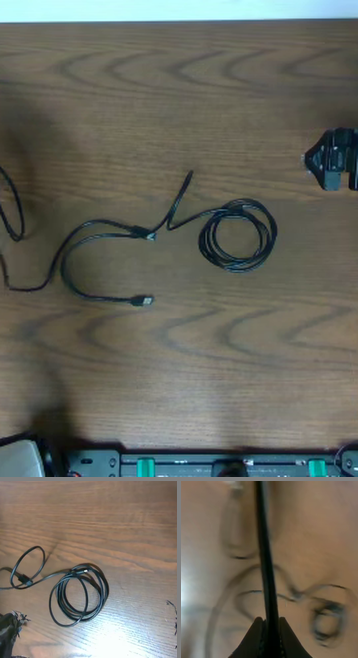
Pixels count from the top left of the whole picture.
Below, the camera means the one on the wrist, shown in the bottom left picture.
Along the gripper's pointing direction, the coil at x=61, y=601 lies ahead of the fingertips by 217 millimeters.
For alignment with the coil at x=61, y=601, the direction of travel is left.
